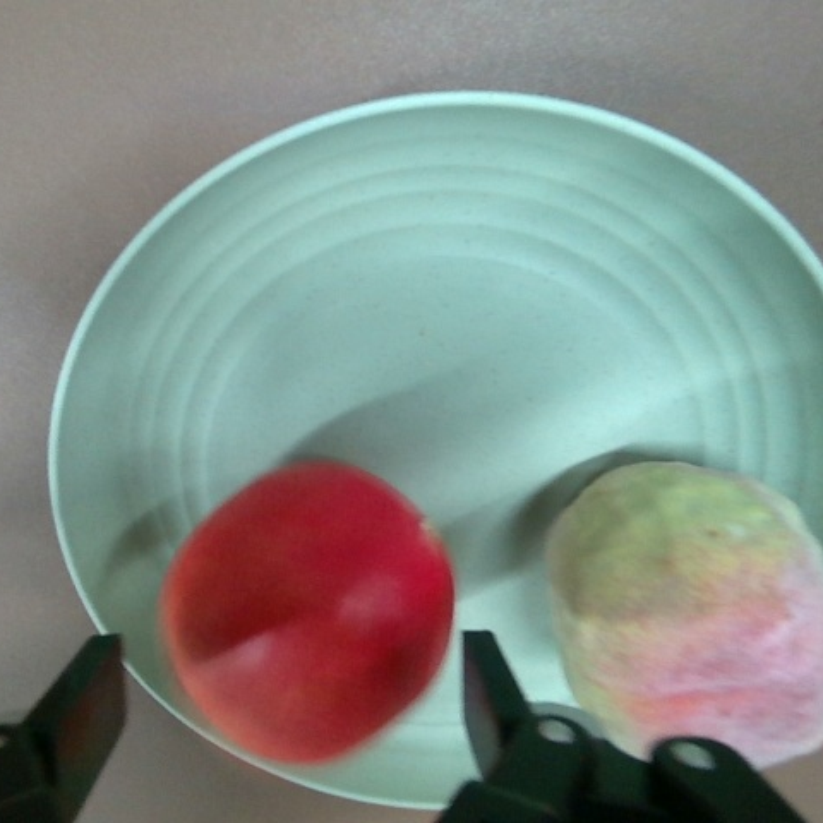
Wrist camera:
Of the apple and the plate, the more remote from the camera is the plate.
The apple has a width of 7.6 centimeters.
The camera sees the peach at a depth of 15.1 centimeters.
The 3D distance between the peach near (693, 607) and the plate near (470, 292) comes to 9.7 centimeters.
